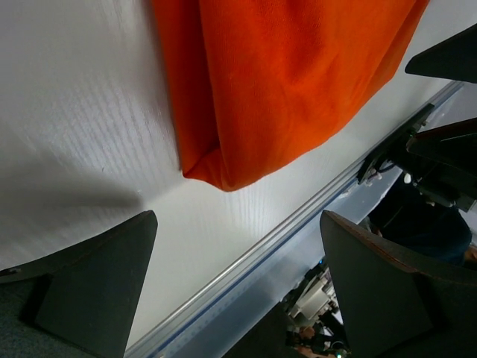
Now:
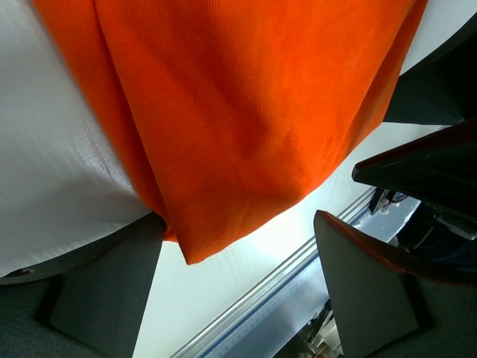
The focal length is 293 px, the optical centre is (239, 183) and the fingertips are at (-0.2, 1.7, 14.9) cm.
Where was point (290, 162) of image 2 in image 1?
[327, 94]
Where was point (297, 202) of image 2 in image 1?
[321, 142]
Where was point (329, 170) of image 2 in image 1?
[350, 115]
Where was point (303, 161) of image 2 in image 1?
[336, 97]
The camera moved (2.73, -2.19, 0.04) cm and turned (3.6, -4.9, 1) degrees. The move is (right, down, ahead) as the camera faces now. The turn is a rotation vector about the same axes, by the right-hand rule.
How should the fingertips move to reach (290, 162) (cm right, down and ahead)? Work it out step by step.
Same point in image 1: (327, 94)
Lens distortion: small
Without the rotation = (327, 94) rotated by (-3.6, 4.9, -1) degrees = (352, 110)
Disparity in x = 352 − 290 = 62 px
Pixels from centre = 352 − 239 = 113 px
Depth = (focal length × move right − pixels from centre × move ahead) / disparity = (293 × 2.73 − 113 × 0.04) / 62 = (799.89 − 4.52) / 62 = 795.37 / 62 = 12.8 cm
Right of the camera = (x − centre x) × depth / focal length = (290 − 239) × 12.8 / 293 = 2.2 cm
Down from the camera = (y − centre y) × depth / focal length = (162 − 183) × 12.8 / 293 = -0.9 cm
From the fingertips = (right, down, depth) − fingertips = (2.2, -0.9, 12.8) − (-0.2, 1.7, 14.9) = (2.4, -2.6, -2.1) cm
If I closed now, would that point be between the fingertips? no
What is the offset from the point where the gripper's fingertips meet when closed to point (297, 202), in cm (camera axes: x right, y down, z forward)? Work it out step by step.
Same point in image 1: (321, 142)
Lens distortion: small
Without the rotation = (321, 142) rotated by (-3.6, 4.9, -1) degrees = (347, 158)
Disparity in x = 347 − 297 = 50 px
Pixels from centre = 347 − 239 = 108 px
Depth = (focal length × move right − pixels from centre × move ahead) / disparity = (293 × 2.73 − 108 × 0.04) / 50 = (799.89 − 4.32) / 50 = 795.57 / 50 = 15.9 cm
Right of the camera = (x − centre x) × depth / focal length = (297 − 239) × 15.9 / 293 = 3.1 cm
Down from the camera = (y − centre y) × depth / focal length = (202 − 183) × 15.9 / 293 = 1.0 cm
From the fingertips = (right, down, depth) − fingertips = (3.1, 1.0, 15.9) − (-0.2, 1.7, 14.9) = (3.3, -0.7, 1.0) cm
If I closed now, would that point be between the fingertips? maybe
